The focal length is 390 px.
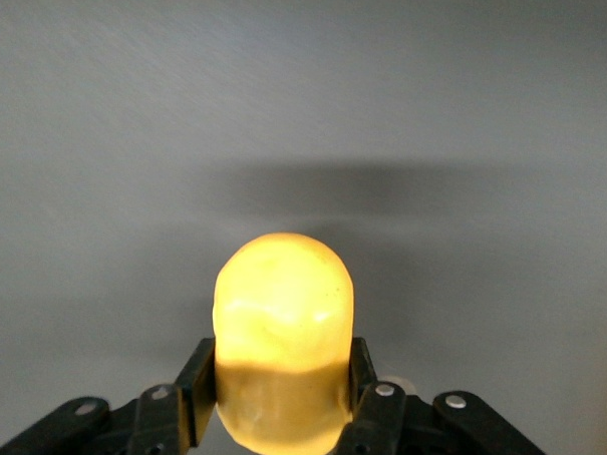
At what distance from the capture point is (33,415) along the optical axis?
24.0 centimetres

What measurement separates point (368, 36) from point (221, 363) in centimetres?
16.7

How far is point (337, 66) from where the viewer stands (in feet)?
0.647

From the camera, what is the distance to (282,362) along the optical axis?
0.135m

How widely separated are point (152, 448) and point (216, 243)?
0.139 m

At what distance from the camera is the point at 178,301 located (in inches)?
8.86

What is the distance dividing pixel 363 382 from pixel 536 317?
0.566 feet

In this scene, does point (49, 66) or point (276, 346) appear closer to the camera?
point (276, 346)

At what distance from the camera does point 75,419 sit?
10.3 cm

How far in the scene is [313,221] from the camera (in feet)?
0.713

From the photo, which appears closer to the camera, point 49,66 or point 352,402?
point 352,402

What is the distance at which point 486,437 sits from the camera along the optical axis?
9.2 centimetres

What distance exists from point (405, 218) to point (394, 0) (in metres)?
0.112

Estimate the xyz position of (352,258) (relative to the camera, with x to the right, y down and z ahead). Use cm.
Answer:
(2.8, 1.8, 22.4)

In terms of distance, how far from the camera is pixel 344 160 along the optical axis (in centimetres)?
20.9

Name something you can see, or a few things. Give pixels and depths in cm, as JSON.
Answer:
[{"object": "potato", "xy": [283, 304], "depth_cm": 13.4}]

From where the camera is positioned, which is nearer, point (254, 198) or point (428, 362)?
point (254, 198)

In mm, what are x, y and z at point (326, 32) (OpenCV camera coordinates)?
(12, -97, 193)
